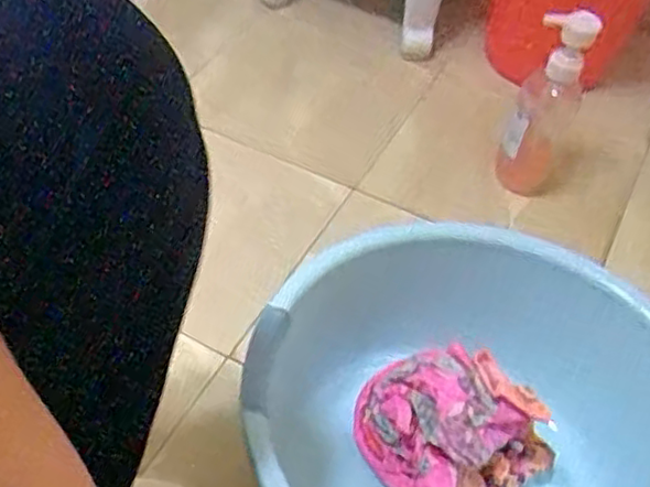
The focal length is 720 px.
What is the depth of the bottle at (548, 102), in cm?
86.1
